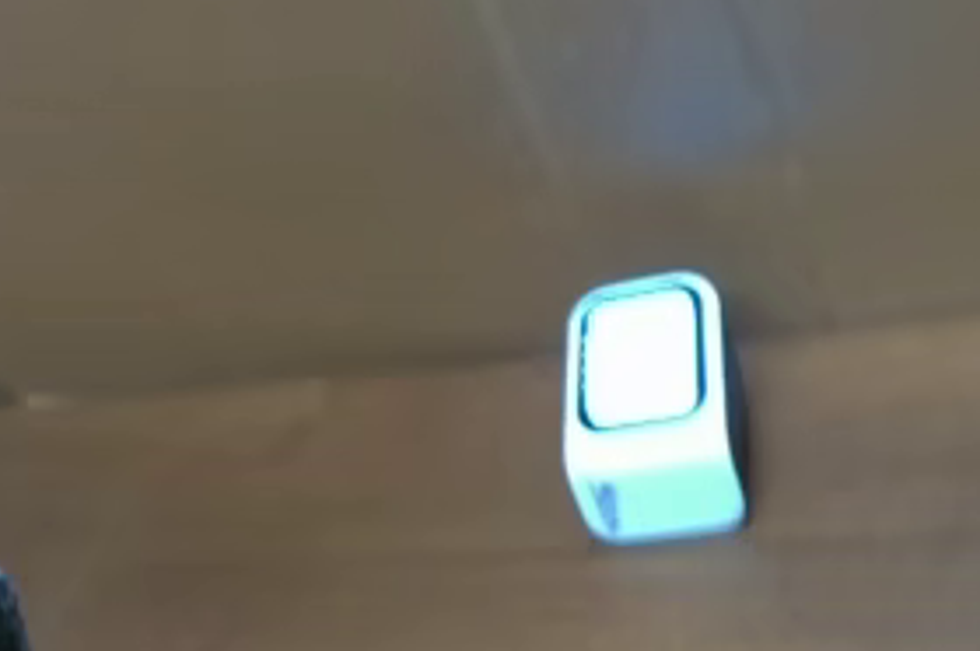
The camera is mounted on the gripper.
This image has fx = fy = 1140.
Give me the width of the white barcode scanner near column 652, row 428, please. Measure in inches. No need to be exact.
Roughly 4 in
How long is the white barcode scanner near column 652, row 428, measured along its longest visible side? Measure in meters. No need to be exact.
Roughly 0.15 m
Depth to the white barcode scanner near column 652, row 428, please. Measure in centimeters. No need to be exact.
Roughly 60 cm
